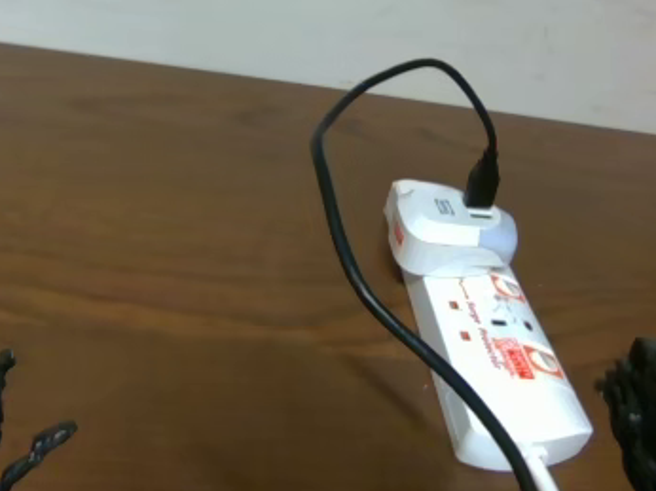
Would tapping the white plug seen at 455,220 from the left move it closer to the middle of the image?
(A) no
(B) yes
(A)
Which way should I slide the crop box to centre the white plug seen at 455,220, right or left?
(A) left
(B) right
(B)
